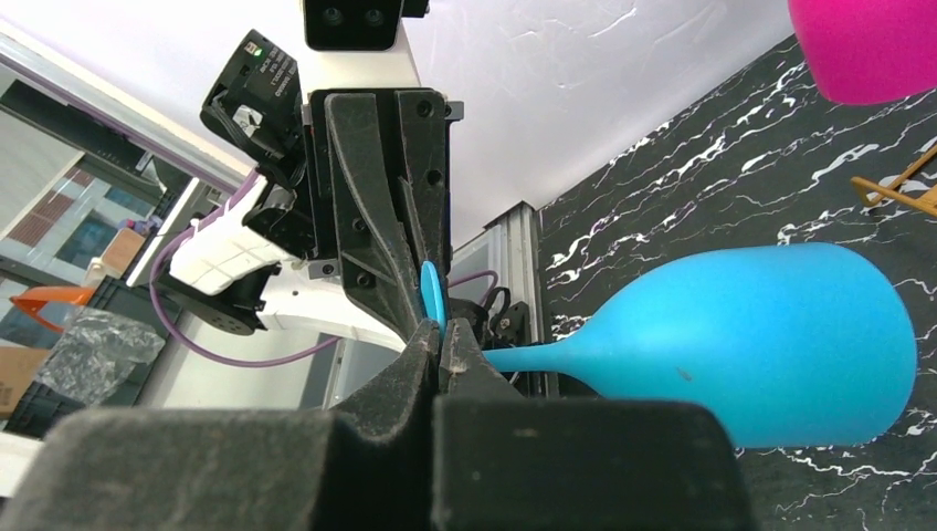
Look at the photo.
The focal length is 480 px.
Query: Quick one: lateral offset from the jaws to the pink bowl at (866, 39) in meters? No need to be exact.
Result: right: 0.20 meters
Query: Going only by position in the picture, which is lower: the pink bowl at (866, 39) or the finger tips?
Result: the finger tips
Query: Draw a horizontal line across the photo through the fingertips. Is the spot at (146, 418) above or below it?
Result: below
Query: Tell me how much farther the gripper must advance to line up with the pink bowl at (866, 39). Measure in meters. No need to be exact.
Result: roughly 0.15 meters
